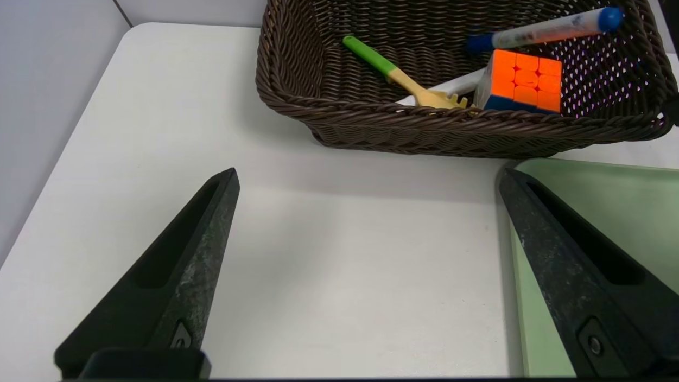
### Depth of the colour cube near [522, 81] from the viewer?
Approximately 29.1 centimetres.

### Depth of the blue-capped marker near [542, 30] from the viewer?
Approximately 28.5 centimetres.

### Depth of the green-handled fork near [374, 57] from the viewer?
Approximately 36.6 centimetres.

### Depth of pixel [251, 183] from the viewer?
Approximately 33.3 centimetres.

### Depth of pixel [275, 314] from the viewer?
Approximately 28.3 centimetres.

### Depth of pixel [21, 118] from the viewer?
Approximately 31.9 centimetres.

